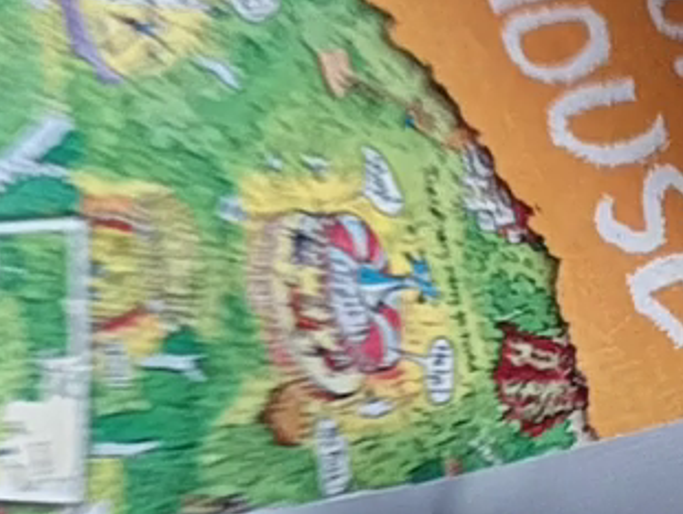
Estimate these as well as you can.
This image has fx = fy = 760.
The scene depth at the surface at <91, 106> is 0.104 m.
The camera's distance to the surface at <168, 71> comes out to 0.105 m.
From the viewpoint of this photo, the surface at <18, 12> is 0.105 m away.
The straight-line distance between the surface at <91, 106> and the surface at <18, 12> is 0.021 m.
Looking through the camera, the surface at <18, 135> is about 0.103 m away.
